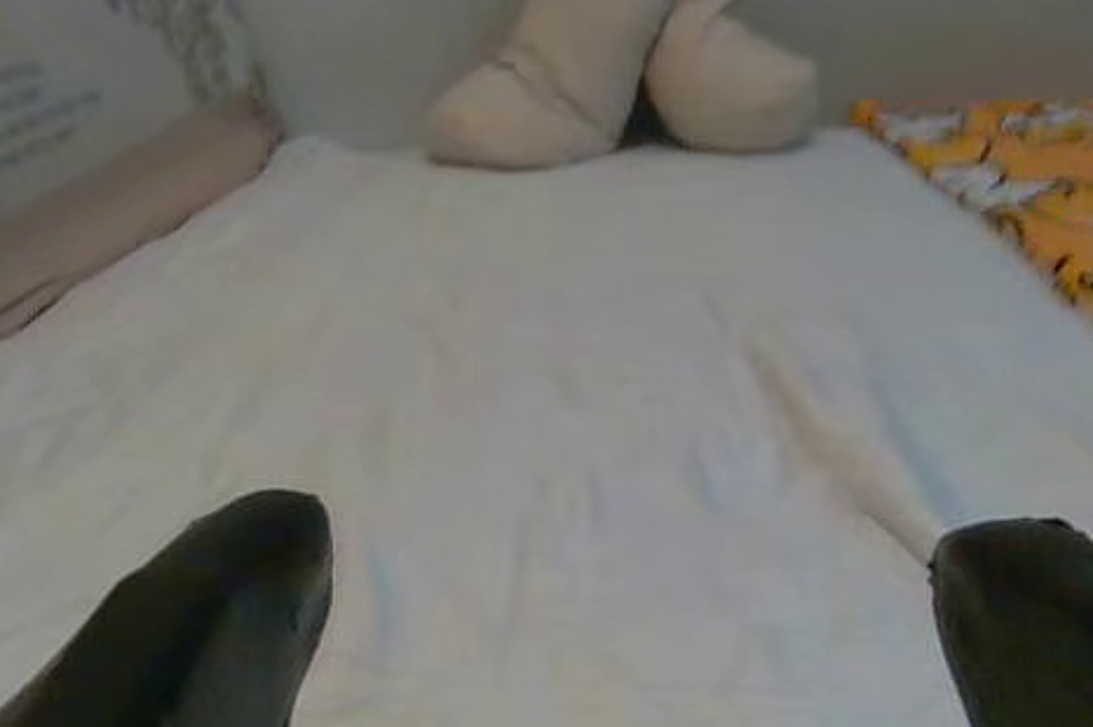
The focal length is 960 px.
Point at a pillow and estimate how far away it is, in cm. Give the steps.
Location: (552, 104)
Edges: (526, 3), (637, 82)
Apparent size = √((637 - 526)² + (82 - 3)²) = 136 px
Actual size ≈ 16.1 cm
Distance from the camera = focal length · actual size / apparent size = 960 · 16.1 / 136 = 113.6 cm
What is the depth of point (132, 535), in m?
0.452
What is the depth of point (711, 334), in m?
0.637
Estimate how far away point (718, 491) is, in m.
0.461
